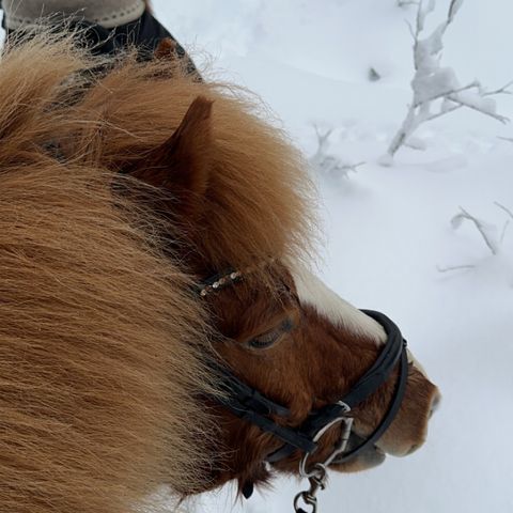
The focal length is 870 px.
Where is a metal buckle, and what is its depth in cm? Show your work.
Position in the image: (337, 447)
Edge pixels: (305, 477), (350, 407)
Span in the image = √((350 - 305)² + (477 - 407)²) = 83 px
Real span ≈ 8.5 cm
Distance from the camera = focal length · real span / span in the image = 870 · 8.5 / 83 = 89.1 cm
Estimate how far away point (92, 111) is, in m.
0.71
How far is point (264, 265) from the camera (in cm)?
74.5
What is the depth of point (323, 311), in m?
0.80
